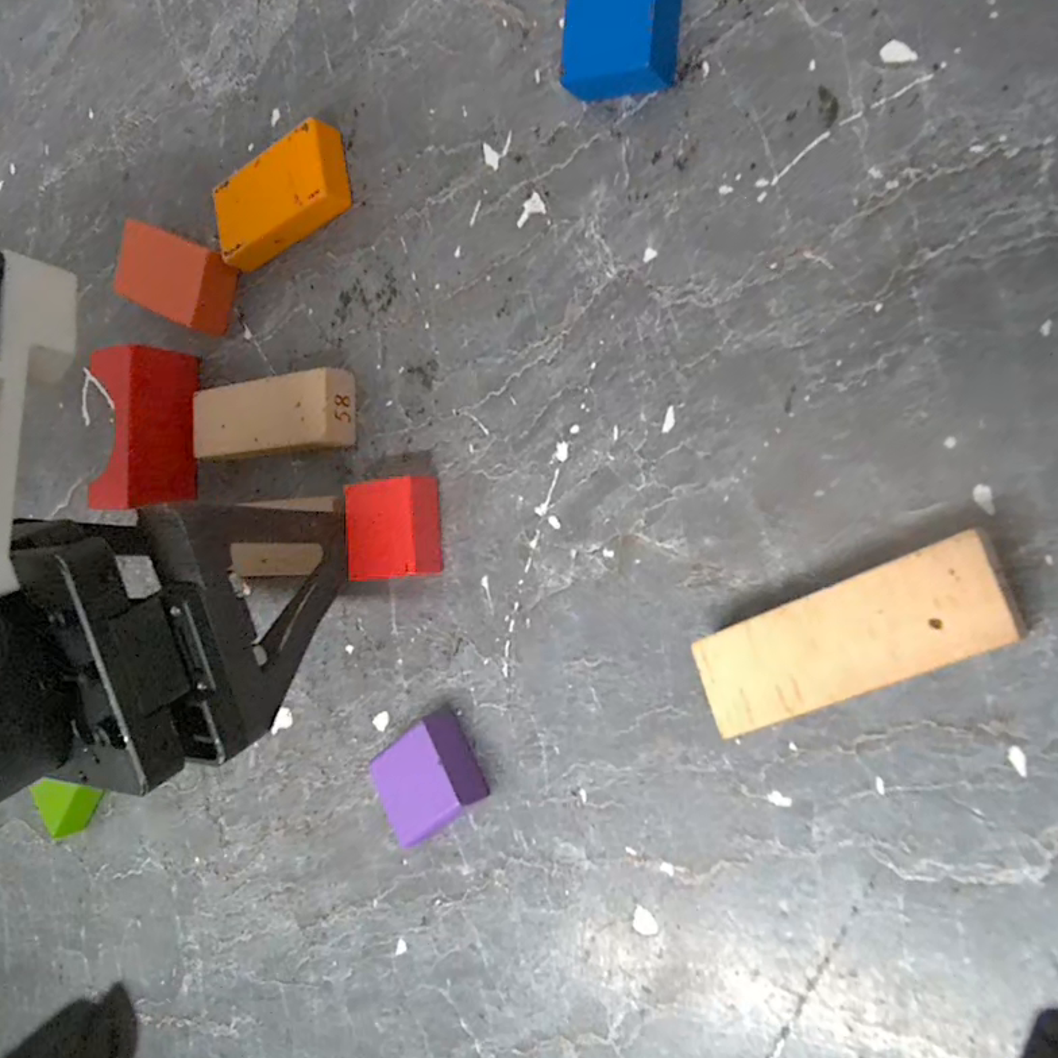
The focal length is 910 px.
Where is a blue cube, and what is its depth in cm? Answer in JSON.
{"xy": [621, 7], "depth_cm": 25.0}
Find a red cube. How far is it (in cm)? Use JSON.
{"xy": [397, 547], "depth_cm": 29.4}
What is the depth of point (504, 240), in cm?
29.0
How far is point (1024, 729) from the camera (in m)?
0.21
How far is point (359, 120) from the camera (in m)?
0.33
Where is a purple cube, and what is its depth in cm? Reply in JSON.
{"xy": [424, 772], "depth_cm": 28.6}
